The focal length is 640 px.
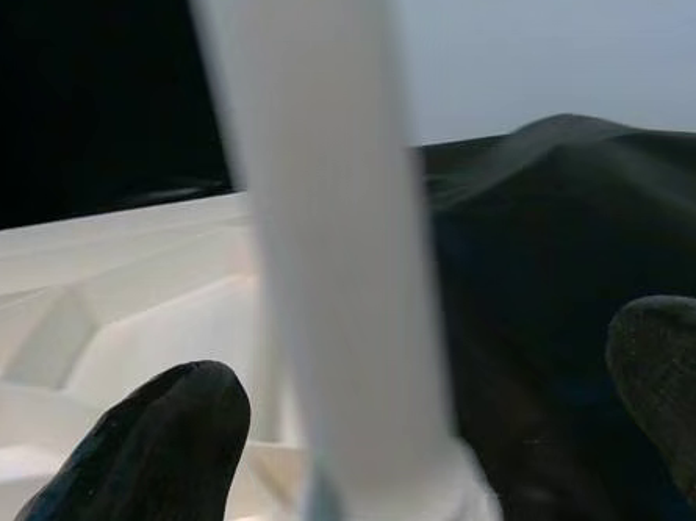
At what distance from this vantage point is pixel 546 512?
21.4 cm

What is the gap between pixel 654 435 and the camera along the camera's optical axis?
9.0 cm

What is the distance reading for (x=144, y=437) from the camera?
0.240 feet

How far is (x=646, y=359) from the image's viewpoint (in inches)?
3.55

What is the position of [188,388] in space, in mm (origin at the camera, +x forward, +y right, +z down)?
(86, -22, 17)

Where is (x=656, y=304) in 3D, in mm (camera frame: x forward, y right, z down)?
(94, 47, 7)

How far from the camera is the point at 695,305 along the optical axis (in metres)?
0.09

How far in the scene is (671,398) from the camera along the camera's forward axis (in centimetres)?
8.3

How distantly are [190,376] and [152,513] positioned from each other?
0.077ft

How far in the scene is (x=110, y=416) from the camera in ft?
0.25

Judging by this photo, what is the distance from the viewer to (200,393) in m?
0.09

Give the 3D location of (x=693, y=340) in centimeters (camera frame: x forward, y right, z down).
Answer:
(8.0, 4.5, 1.0)

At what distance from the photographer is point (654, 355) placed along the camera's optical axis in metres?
0.09
